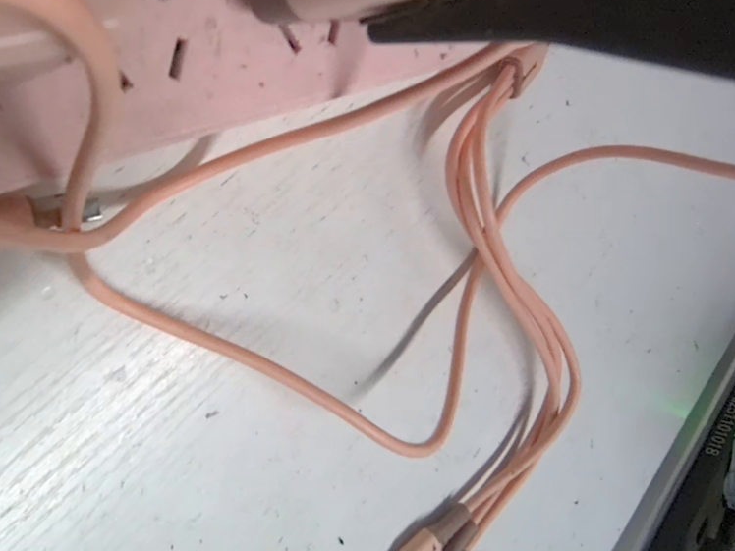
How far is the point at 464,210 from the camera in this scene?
0.754ft

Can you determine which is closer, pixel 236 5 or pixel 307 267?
pixel 236 5

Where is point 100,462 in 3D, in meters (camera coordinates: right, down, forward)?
(-0.062, 0.041, 0.147)

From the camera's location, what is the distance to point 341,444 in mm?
207

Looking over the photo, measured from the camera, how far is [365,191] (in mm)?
200

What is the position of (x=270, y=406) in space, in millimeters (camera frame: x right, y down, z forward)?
(-28, 33, 184)

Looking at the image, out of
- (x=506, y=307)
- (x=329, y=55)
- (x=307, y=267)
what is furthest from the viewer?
(x=506, y=307)

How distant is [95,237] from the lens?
13.3 centimetres

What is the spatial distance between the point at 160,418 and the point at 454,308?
115 millimetres

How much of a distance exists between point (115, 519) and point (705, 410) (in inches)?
13.60

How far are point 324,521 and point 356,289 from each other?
65 millimetres

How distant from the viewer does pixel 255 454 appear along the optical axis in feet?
0.60

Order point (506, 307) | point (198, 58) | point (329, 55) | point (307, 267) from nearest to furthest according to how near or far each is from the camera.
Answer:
point (198, 58), point (329, 55), point (307, 267), point (506, 307)

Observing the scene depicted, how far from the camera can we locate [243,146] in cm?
16.5

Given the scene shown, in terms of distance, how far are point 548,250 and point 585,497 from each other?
0.360ft

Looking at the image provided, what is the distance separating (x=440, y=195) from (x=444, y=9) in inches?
4.76

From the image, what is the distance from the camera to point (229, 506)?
177 mm

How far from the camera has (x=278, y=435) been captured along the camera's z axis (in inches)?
7.38

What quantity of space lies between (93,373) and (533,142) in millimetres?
183

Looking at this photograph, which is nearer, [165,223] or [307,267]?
[165,223]

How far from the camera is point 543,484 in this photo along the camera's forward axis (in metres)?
0.30

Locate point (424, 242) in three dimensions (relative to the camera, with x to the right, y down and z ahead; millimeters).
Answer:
(16, -11, 224)
